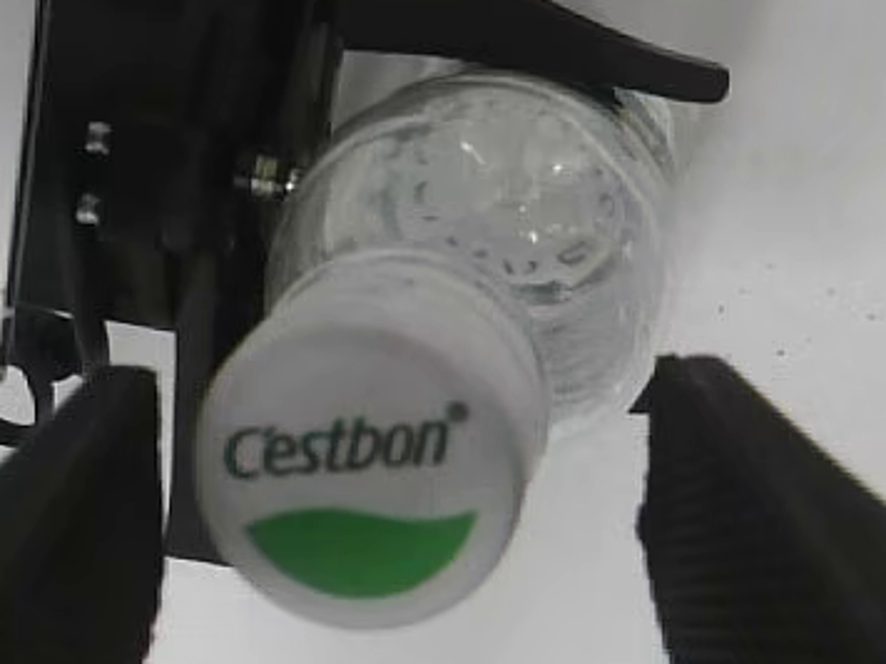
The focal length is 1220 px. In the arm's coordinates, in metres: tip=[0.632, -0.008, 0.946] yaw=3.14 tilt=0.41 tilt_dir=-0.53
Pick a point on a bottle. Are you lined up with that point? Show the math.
Bottle: pixel (394, 376)
Spot straight below the gripper: (575, 248)
Gap right in the picture: about 0.012 m (as if seen from straight overhead; perspective puts the point's pixel left of the landing spot)
Gap up in the picture: about 0.023 m (as if seen from straight overhead; perspective puts the point's pixel below the landing spot)
Picture right, in the arm's axes = (cos(yaw), sin(yaw)) = (cos(3.14), sin(3.14)) = (-1.000, 0.002)
Picture up, in the arm's axes = (-sin(yaw), cos(yaw)) = (-0.002, -1.000)
Move = gap right * picture right + gap up * picture up = 0.012 * (-1.000, 0.002) + 0.023 * (-0.002, -1.000) = (-0.012, -0.023) m
Goal = tip + move = (0.632, -0.008) + (-0.012, -0.023) = (0.620, -0.031) m
Distance to move = sqrt((-0.012)^2 + (-0.023)^2) = 0.026 m
Lined up (within 0.02 m)? 0.026 >= 0.02, so no
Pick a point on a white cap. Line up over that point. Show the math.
White cap: pixel (372, 433)
Spot straight below the gripper: (575, 248)
Gap right in the picture: about 0.010 m (as if seen from straight overhead; perspective puts the point's pixel left of the landing spot)
Gap up in the picture: about 0.019 m (as if seen from straight overhead; perspective puts the point's pixel below the landing spot)
Picture right, in the arm's axes = (cos(yaw), sin(yaw)) = (cos(3.14), sin(3.14)) = (-1.000, 0.002)
Picture up, in the arm's axes = (-sin(yaw), cos(yaw)) = (-0.002, -1.000)
Move = gap right * picture right + gap up * picture up = 0.010 * (-1.000, 0.002) + 0.019 * (-0.002, -1.000) = (-0.010, -0.019) m
Goal = tip + move = (0.632, -0.008) + (-0.010, -0.019) = (0.622, -0.027) m
Distance to move = sqrt((-0.010)^2 + (-0.019)^2) = 0.021 m
Lined up before the move (within 0.02 m)? 0.021 >= 0.02, so no
